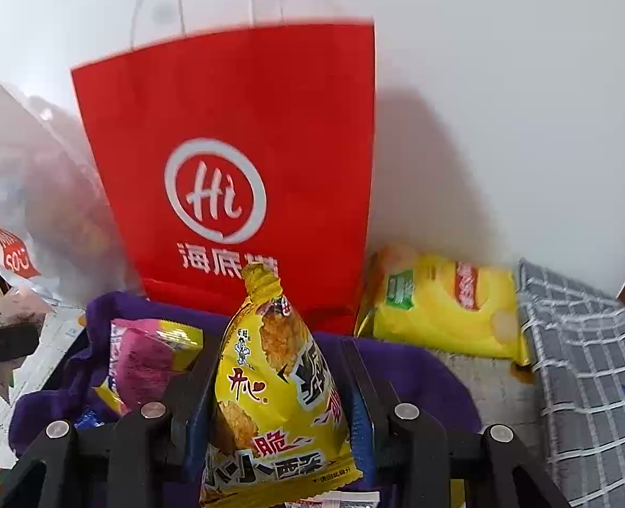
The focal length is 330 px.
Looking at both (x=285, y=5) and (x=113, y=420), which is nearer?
(x=113, y=420)

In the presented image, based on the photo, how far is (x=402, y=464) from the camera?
63 millimetres

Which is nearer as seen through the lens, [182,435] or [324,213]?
[182,435]

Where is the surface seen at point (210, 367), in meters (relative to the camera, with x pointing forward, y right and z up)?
(0.090, -0.030, -0.034)

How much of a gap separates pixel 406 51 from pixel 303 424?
308mm

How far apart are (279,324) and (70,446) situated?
0.212 ft

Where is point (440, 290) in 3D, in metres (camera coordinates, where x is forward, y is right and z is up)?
(0.298, 0.125, -0.034)

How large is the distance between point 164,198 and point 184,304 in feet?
0.397

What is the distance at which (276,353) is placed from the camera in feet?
0.269

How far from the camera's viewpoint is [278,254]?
246 millimetres

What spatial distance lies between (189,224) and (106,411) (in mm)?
183

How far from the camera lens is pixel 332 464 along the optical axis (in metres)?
0.087

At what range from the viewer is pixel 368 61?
148 mm

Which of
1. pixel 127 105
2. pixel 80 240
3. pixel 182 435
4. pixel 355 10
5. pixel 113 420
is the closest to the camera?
pixel 182 435

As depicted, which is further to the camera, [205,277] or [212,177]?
[205,277]

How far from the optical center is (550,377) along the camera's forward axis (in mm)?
210

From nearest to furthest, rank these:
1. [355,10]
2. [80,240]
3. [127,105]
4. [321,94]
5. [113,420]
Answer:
[321,94]
[127,105]
[113,420]
[355,10]
[80,240]

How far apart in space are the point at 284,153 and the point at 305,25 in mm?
81

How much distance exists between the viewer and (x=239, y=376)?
81mm

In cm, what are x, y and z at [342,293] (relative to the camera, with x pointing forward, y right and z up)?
(25.7, 2.4, -3.1)

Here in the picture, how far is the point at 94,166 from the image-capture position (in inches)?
12.27

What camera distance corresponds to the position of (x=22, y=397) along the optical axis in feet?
0.598

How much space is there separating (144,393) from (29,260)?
215 mm
